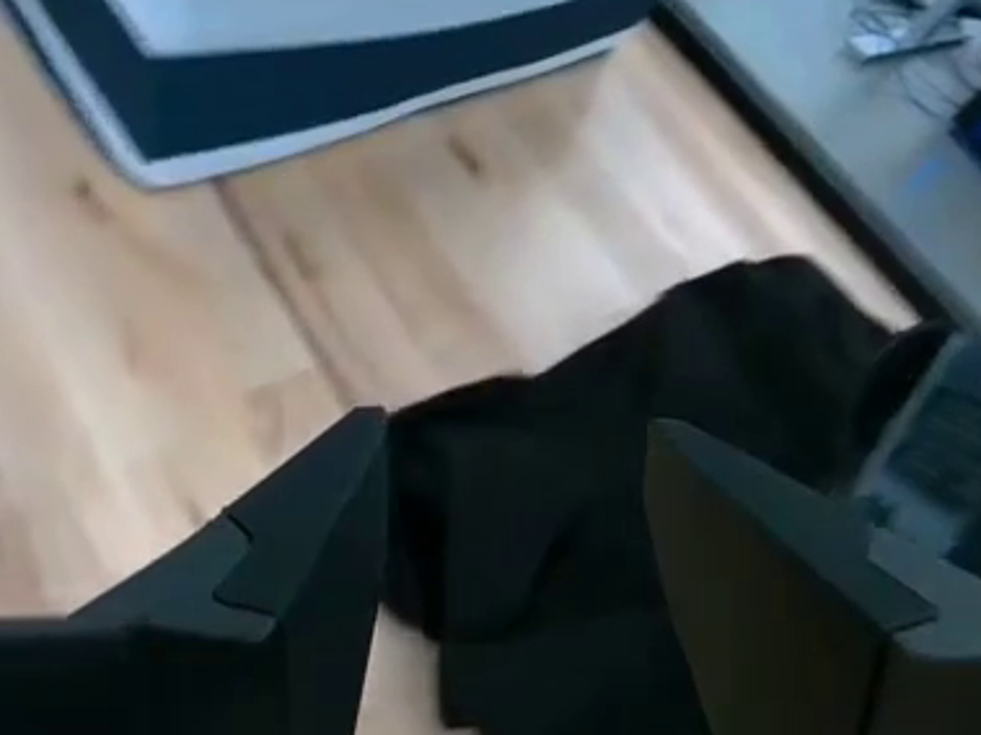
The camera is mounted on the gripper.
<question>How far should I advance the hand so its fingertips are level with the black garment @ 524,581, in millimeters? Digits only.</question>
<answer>108</answer>
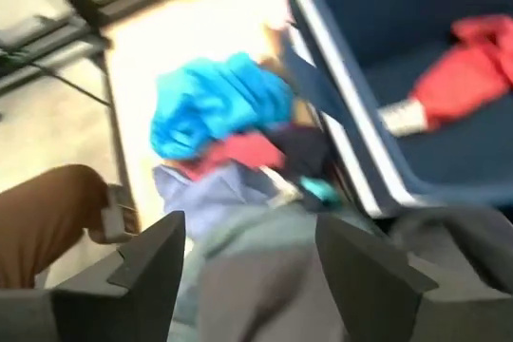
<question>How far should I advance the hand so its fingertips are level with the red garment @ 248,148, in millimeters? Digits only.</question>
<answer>272</answer>
